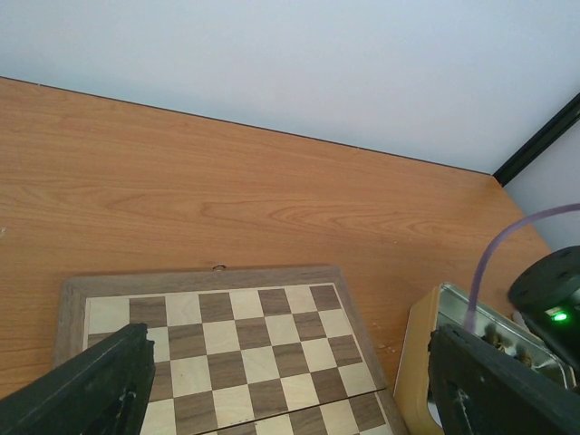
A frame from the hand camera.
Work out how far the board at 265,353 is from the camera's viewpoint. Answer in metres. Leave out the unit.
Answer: 0.325
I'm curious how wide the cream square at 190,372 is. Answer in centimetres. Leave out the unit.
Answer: 3.0
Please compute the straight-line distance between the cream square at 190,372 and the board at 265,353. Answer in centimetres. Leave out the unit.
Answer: 6.8
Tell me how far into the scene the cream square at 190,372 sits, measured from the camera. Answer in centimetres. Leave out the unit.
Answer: 29.1
